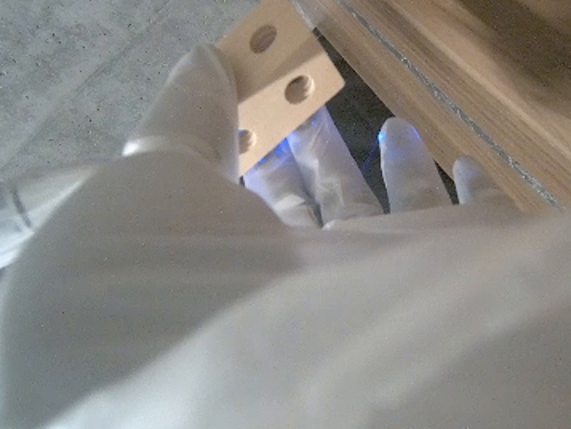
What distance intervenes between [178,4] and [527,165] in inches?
27.17

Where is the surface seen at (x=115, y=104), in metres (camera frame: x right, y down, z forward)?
(-0.340, -0.212, 0.818)

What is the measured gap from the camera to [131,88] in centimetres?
80.3

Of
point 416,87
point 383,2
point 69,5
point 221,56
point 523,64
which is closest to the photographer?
point 221,56

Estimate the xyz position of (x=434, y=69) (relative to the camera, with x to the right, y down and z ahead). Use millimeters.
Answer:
(131, -117, 289)

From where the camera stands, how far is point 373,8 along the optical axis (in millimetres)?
334

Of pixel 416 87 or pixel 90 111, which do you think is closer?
pixel 416 87

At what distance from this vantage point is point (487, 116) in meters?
0.252

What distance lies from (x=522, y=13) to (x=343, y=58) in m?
0.612

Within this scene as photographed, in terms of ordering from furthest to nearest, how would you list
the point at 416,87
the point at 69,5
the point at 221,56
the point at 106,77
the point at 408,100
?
the point at 106,77 > the point at 69,5 > the point at 408,100 > the point at 416,87 > the point at 221,56

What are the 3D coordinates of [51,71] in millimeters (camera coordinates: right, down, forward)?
(-406, -239, 726)

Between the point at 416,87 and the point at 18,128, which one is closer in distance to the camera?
the point at 416,87

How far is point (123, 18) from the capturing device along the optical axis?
27.53 inches

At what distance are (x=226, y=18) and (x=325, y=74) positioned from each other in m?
0.726

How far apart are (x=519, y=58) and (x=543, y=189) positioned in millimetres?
122

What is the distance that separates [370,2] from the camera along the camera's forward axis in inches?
13.11

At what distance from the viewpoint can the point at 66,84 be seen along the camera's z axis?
0.752 m

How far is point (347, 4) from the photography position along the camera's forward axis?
40.7 cm

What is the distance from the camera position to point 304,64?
12.1cm

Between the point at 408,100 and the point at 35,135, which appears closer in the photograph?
the point at 408,100

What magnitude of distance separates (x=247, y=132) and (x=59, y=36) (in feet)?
2.323

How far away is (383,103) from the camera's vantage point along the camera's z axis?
641 mm

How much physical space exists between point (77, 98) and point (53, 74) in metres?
0.057
